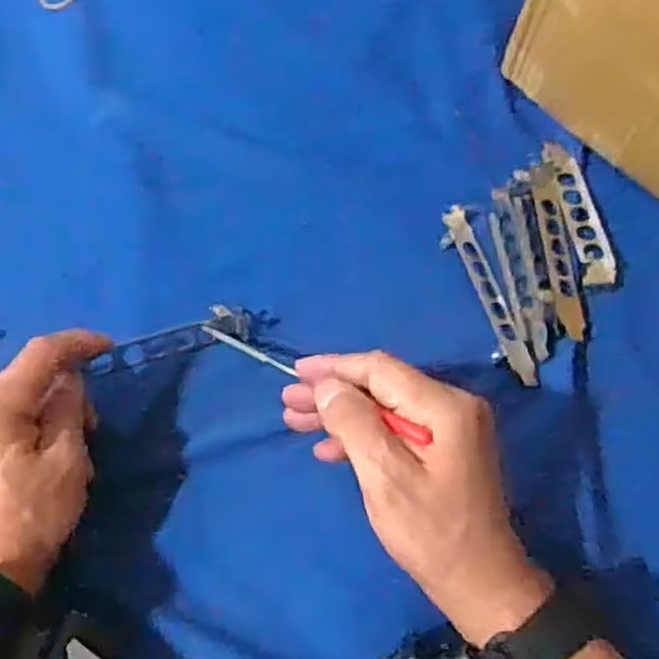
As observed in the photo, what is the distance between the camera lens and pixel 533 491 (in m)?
0.438

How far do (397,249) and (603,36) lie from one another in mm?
166

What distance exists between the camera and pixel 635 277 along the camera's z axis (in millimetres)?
513

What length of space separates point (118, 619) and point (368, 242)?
0.924ft

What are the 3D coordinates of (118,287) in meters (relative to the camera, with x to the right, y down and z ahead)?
(-0.130, -0.024, 0.479)

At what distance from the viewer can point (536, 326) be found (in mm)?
490

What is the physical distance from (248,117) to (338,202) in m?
0.089

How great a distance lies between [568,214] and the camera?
0.540 meters

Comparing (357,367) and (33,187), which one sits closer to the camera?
(357,367)

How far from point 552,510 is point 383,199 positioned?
22.7cm

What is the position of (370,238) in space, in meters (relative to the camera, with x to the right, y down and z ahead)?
(0.024, -0.056, 0.526)

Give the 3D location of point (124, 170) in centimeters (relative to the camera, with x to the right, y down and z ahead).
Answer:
(-13.6, -10.2, 52.3)

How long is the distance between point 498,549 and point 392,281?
0.210 metres

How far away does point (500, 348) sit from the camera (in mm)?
480

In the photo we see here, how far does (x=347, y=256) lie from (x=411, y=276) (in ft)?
0.140

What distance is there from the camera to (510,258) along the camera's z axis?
51.3 centimetres

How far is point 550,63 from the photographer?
21.53 inches

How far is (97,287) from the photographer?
479mm

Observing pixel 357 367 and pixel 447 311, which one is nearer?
pixel 357 367

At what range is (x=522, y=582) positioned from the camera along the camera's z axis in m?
0.350
